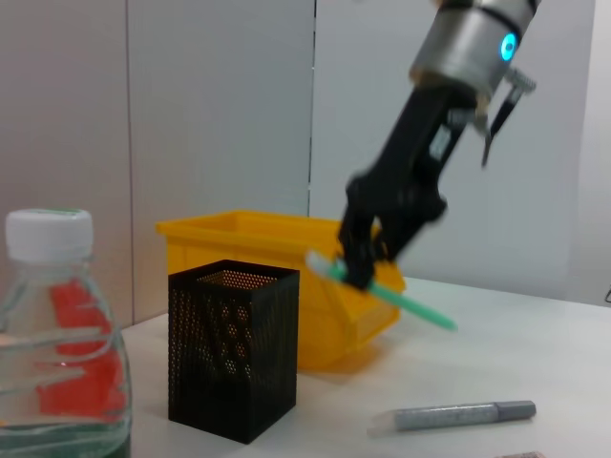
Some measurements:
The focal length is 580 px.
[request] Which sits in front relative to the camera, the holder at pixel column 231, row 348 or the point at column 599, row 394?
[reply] The holder at pixel column 231, row 348.
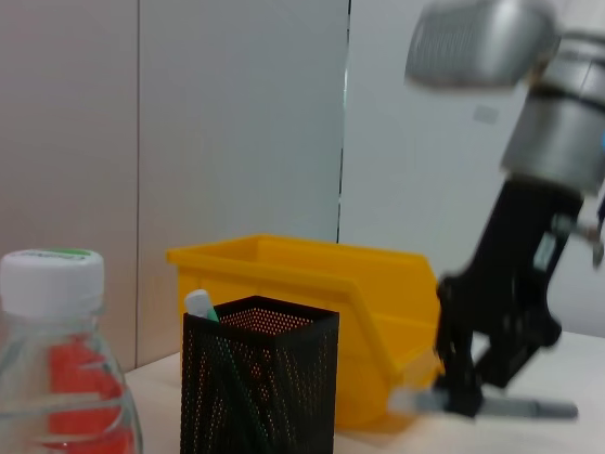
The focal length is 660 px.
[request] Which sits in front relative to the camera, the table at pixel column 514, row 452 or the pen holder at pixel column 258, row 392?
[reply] The pen holder.
